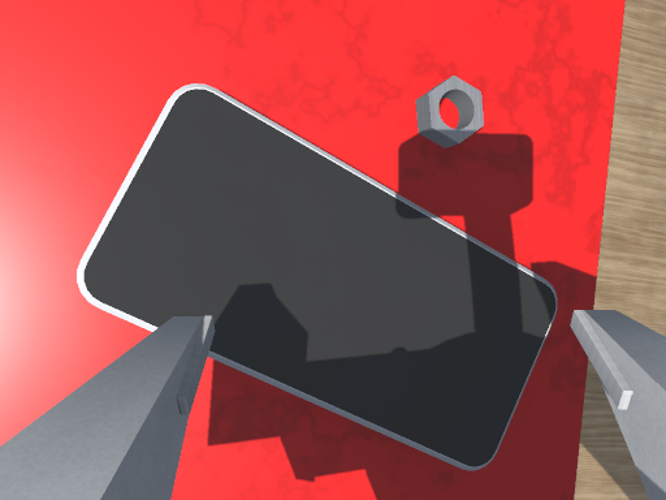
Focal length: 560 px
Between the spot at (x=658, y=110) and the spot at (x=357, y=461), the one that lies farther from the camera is the spot at (x=658, y=110).
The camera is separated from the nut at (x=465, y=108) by 0.191m.
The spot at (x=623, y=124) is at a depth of 1.265m.
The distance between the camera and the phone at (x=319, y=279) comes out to 0.173m.
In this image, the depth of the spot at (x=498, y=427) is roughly 0.191m.
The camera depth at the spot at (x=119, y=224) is 0.157m.
